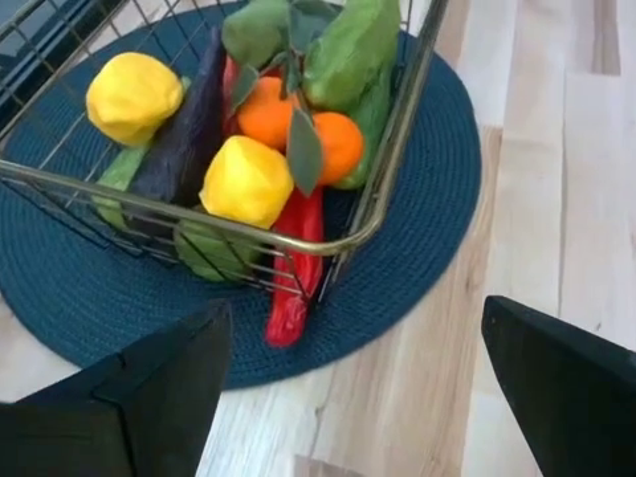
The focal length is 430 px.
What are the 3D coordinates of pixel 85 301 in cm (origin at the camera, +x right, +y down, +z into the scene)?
(-15.3, 4.1, 27.9)

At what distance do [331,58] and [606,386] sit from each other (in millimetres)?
248

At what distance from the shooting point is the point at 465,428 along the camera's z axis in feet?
0.750

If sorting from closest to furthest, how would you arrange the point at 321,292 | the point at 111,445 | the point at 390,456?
the point at 111,445, the point at 390,456, the point at 321,292

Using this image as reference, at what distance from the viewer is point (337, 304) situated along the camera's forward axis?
0.878ft

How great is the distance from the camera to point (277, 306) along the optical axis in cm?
23.9

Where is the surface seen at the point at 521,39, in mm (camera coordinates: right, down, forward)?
(186, -182, 392)

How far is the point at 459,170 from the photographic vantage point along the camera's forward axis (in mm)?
316

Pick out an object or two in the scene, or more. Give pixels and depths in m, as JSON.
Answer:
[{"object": "produce", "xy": [247, 179], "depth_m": 0.227}, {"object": "red pepper", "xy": [293, 285], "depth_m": 0.240}]

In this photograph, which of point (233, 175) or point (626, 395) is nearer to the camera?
point (626, 395)

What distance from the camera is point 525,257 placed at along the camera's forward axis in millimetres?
278

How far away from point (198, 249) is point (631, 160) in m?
0.312

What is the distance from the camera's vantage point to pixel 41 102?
0.382 metres

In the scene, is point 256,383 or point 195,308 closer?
point 256,383

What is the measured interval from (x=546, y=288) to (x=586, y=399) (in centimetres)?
21.9

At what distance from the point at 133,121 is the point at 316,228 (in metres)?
0.130

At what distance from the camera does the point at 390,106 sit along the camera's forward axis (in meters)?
0.315

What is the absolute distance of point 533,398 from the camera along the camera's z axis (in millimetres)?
85
